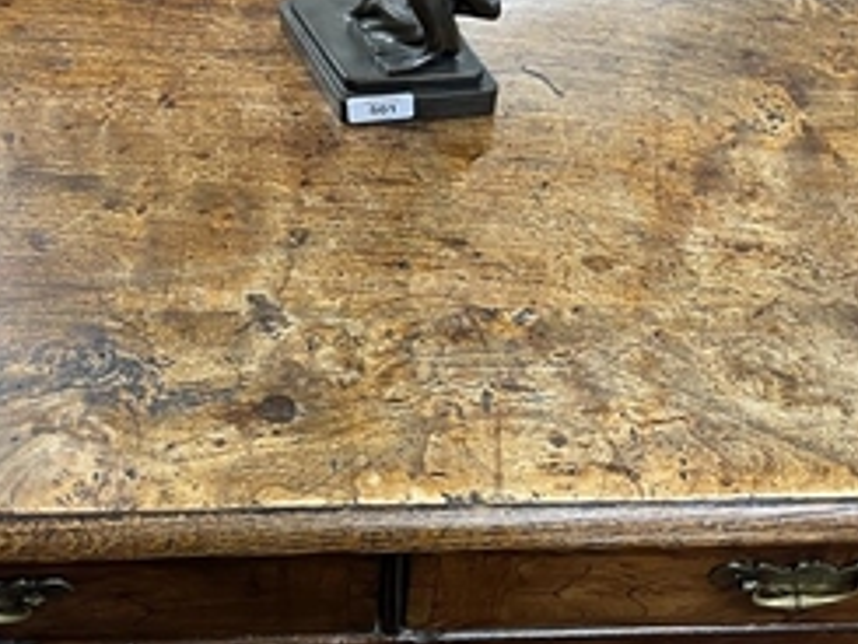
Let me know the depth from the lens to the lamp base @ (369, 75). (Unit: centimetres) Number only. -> 113.3
